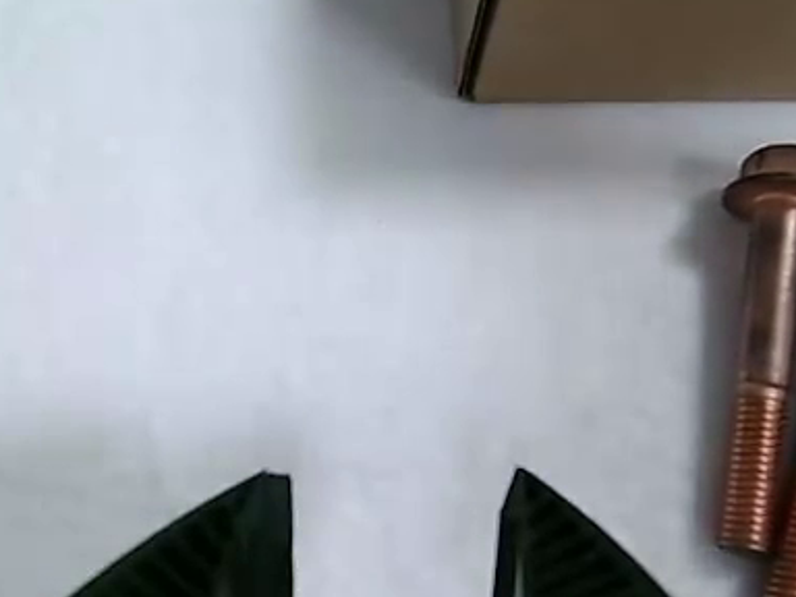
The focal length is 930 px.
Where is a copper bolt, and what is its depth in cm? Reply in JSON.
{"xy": [784, 191], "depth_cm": 17.5}
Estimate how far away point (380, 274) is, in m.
0.185
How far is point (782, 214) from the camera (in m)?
0.175
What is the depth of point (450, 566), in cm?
16.9
